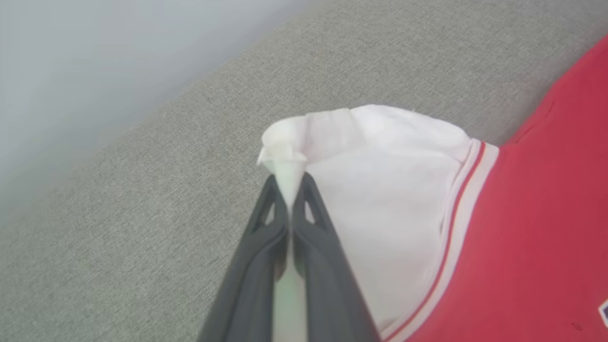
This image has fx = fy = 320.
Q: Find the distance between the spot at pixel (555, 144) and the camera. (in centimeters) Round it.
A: I'd say 20cm.
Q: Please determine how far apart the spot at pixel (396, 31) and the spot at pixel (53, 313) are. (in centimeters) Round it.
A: roughly 33cm
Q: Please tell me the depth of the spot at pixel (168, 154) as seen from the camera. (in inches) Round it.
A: About 10in.
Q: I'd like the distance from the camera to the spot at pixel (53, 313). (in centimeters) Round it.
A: I'd estimate 20cm.
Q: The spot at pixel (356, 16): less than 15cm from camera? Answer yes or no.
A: No
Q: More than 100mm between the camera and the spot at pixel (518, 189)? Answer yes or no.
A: Yes
